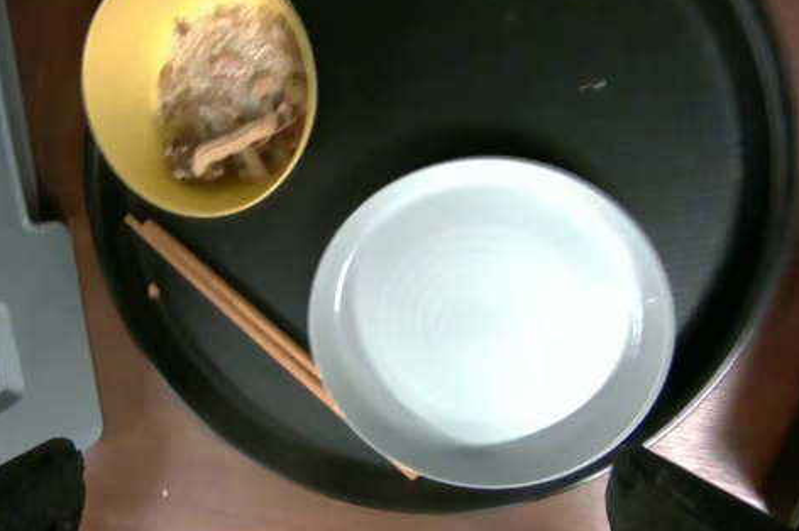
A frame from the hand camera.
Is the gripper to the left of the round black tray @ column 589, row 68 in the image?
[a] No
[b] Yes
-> b
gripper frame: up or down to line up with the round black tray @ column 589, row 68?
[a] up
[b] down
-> a
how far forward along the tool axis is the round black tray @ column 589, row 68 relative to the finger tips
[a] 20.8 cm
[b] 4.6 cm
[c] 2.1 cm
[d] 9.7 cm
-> a
